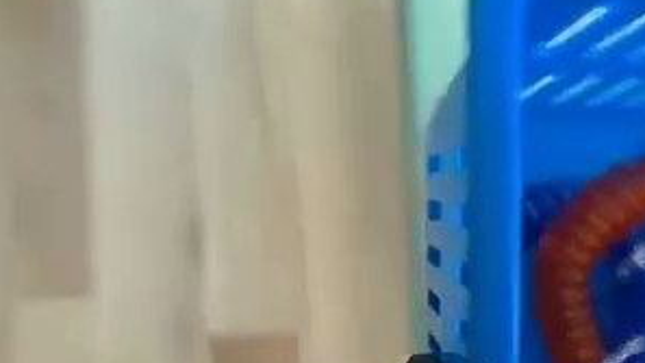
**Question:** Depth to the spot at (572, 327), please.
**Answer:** Roughly 0.122 meters.

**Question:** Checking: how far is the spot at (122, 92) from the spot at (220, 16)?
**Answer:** Roughly 0.059 meters.

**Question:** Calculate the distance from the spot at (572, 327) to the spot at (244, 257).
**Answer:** Roughly 0.210 meters.

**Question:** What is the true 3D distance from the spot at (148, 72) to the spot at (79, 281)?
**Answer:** Roughly 0.097 meters.

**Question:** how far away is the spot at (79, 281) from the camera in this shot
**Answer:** Roughly 0.297 meters.

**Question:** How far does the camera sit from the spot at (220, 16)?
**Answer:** Roughly 0.344 meters.

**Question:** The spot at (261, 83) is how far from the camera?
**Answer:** Roughly 0.340 meters.

